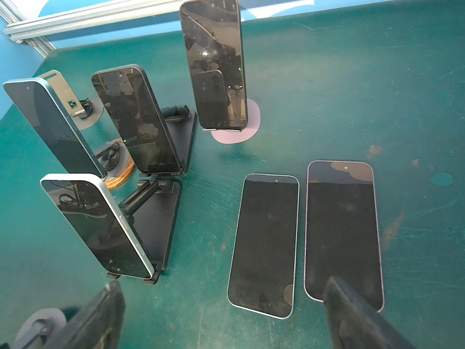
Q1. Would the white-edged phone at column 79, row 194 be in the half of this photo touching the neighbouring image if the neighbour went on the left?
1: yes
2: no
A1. 1

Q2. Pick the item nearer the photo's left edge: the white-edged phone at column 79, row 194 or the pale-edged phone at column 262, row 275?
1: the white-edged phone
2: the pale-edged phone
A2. 1

